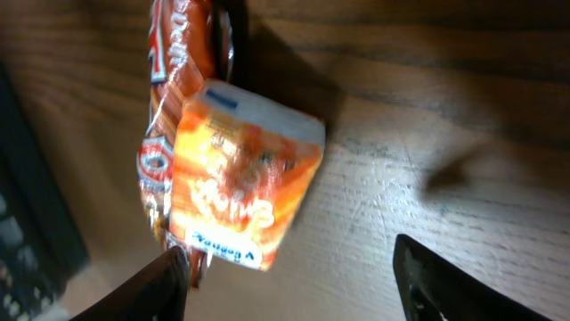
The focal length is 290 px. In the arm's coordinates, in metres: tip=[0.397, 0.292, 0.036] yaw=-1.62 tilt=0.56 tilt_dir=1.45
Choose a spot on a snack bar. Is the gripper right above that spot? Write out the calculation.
Snack bar: pixel (179, 53)
Where the gripper would land: (333, 208)
Gap right in the image ≈ -0.052 m
Gap up in the image ≈ 0.064 m
Image right, in the arm's axes = (cos(yaw), sin(yaw)) = (cos(-1.62), sin(-1.62)) = (-0.049, -0.999)
Image up, in the arm's axes = (-sin(yaw), cos(yaw)) = (0.999, -0.049)
Move = gap right · image right + gap up · image up = -0.052 · (-0.049, -0.999) + 0.064 · (0.999, -0.049) = (0.066, 0.049) m
Goal = tip + move = (0.397, 0.292) + (0.066, 0.049) = (0.463, 0.341) m
Distance to move = √(0.066² + 0.049²) = 0.082 m
Lined up (within 0.02 m)? 0.082 ≥ 0.02, so no
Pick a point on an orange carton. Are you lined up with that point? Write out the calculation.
Orange carton: pixel (241, 188)
Where the gripper would land: (333, 208)
Gap right in the image ≈ -0.020 m
Gap up in the image ≈ 0.021 m
Image right, in the arm's axes = (cos(yaw), sin(yaw)) = (cos(-1.62), sin(-1.62)) = (-0.049, -0.999)
Image up, in the arm's axes = (-sin(yaw), cos(yaw)) = (0.999, -0.049)
Move = gap right · image right + gap up · image up = -0.020 · (-0.049, -0.999) + 0.021 · (0.999, -0.049) = (0.022, 0.019) m
Goal = tip + move = (0.397, 0.292) + (0.022, 0.019) = (0.419, 0.311) m
Distance to move = √(0.022² + 0.019²) = 0.029 m
Lined up (within 0.02 m)? 0.029 ≥ 0.02, so no
